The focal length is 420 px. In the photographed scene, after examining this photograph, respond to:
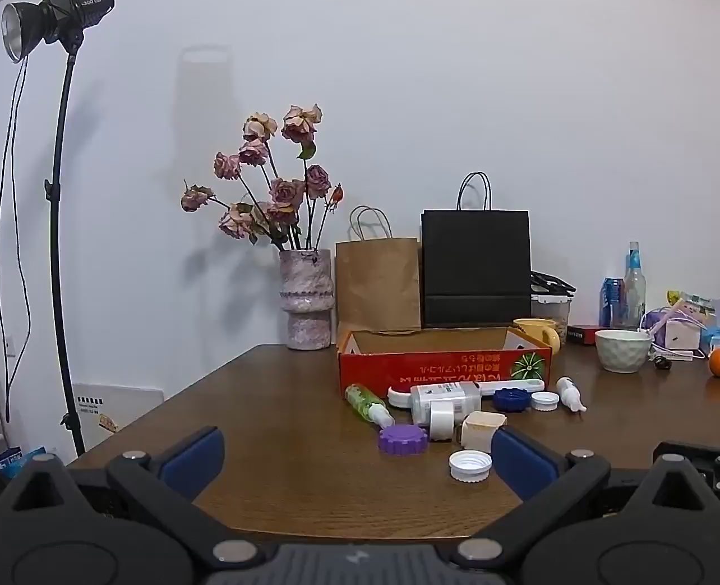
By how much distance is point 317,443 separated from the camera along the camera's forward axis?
0.449 meters

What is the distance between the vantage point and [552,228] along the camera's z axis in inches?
39.63

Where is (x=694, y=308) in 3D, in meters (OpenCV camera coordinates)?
(0.928, 0.021, 0.890)

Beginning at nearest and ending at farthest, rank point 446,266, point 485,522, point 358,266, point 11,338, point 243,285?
1. point 485,522
2. point 446,266
3. point 358,266
4. point 243,285
5. point 11,338

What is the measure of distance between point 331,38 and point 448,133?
0.433 meters

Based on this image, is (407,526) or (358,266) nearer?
(407,526)

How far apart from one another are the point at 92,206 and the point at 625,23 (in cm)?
180.9

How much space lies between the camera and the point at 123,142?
111.3 cm

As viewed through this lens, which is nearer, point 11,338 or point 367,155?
point 367,155

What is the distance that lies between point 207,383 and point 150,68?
1048 mm

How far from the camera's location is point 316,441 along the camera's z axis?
1.504ft

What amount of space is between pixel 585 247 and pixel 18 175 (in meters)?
1.950

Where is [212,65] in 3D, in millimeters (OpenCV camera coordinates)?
(-435, -686, 1069)

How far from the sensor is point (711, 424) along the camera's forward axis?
38.4cm

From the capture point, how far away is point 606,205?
98.3cm

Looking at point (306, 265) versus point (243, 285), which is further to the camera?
point (243, 285)

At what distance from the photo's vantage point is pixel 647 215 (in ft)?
3.180

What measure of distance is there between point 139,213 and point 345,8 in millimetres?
856

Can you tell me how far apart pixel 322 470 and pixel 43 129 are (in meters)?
1.588

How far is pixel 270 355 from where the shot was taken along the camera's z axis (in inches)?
36.91

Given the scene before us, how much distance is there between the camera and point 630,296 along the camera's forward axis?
0.941 meters

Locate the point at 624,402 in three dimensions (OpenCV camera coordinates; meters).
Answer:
(0.389, 0.153, 0.510)

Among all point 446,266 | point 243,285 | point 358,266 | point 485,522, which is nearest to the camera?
point 485,522
